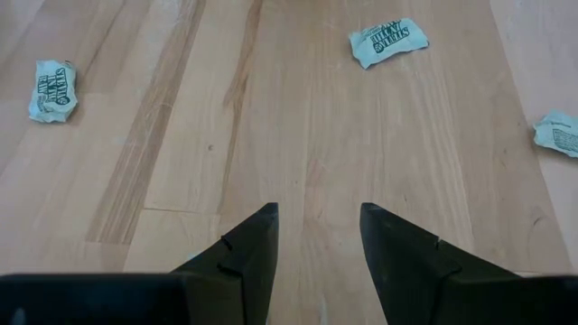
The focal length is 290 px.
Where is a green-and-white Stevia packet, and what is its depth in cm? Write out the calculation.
Pixel: (52, 103)
Endpoints: (32, 91), (74, 91)
Size in the image = 74 - 32 = 42 px
Actual size ≈ 2.8 cm
Depth = focal length × actual size / size in the image = 290 × 2.8 / 42 = 19.3 cm
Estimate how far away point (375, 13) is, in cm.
23.3
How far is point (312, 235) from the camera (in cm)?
15.8
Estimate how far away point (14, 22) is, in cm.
23.7
